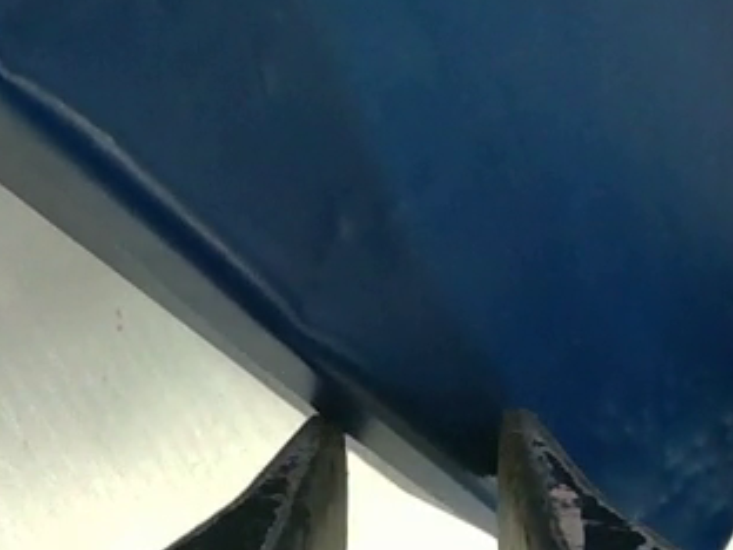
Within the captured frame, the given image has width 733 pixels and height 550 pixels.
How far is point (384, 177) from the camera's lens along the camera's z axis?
0.404 ft

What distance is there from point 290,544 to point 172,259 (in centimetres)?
3.7

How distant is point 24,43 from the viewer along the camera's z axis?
9.7 centimetres

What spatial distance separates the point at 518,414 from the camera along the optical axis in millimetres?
135

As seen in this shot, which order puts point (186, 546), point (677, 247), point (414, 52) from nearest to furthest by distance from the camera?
point (186, 546) < point (414, 52) < point (677, 247)

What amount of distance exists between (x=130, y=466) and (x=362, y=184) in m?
0.086

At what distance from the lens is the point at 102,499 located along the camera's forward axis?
18.0cm

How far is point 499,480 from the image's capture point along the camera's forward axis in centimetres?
13.4

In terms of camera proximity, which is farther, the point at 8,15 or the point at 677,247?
the point at 677,247

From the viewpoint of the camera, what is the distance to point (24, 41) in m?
0.097

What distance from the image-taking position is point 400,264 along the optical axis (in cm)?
12.7

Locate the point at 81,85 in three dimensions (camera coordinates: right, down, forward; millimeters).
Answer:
(-27, -18, 100)

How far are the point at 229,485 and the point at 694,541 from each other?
8.7cm

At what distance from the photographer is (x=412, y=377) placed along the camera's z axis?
0.130m

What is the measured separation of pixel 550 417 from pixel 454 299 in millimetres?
28

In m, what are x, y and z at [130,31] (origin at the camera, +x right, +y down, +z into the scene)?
(-0.023, -0.024, 0.103)

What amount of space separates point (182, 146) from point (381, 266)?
0.098ft

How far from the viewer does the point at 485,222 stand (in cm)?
13.4

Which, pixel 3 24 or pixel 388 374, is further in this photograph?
pixel 388 374

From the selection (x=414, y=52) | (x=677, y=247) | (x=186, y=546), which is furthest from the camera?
(x=677, y=247)

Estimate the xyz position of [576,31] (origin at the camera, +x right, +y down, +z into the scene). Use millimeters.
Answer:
(29, -34, 140)

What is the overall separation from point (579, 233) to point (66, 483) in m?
0.096

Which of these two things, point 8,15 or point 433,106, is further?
point 433,106
